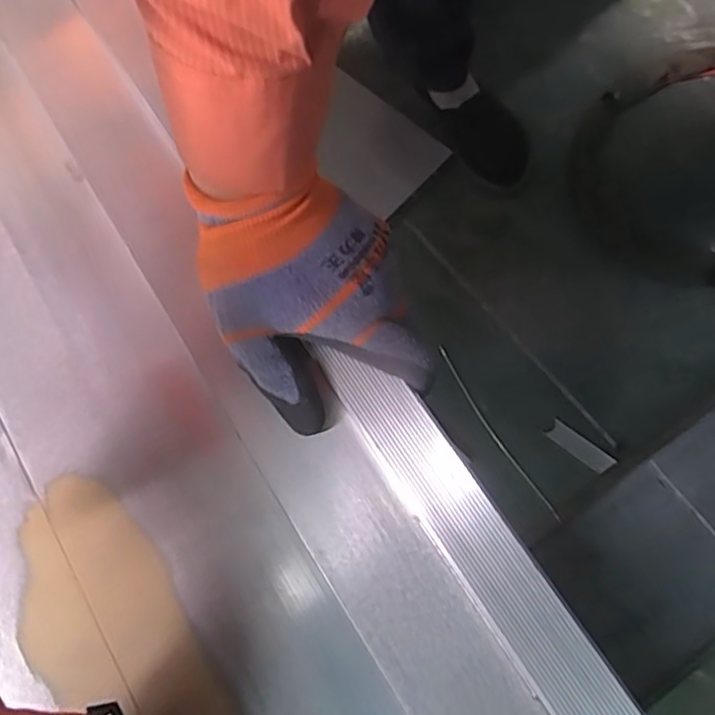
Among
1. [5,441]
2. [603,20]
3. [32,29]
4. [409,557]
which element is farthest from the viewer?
[603,20]

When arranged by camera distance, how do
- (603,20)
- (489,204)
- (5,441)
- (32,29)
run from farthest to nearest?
(603,20), (489,204), (32,29), (5,441)

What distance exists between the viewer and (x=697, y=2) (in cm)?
105.1

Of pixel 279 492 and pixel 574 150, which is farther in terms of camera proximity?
pixel 574 150

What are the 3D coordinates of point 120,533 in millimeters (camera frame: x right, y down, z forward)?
(-125, 93, 334)

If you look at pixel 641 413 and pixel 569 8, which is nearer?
pixel 641 413

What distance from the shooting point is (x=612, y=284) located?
914mm

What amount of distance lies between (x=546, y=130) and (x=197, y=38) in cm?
87.5

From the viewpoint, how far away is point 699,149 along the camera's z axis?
1053 millimetres

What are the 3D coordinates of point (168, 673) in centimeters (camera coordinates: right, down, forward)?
(-9.4, 15.7, 31.5)

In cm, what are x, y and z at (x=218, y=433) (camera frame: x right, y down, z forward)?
(-7.5, 4.1, 34.3)

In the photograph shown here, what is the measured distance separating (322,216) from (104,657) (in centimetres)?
24.5

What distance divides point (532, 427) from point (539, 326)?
14.7cm

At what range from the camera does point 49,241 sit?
389 millimetres

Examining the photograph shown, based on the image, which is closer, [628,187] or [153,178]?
[153,178]

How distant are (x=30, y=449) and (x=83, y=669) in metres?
0.119

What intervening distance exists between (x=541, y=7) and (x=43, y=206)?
100.1cm

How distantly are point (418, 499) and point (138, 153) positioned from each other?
263 millimetres

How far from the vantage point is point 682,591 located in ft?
1.148

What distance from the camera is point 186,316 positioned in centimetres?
35.0

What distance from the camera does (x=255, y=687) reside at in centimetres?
31.1

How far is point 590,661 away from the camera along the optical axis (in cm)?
28.5

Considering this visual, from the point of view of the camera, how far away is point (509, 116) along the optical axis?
99.7cm
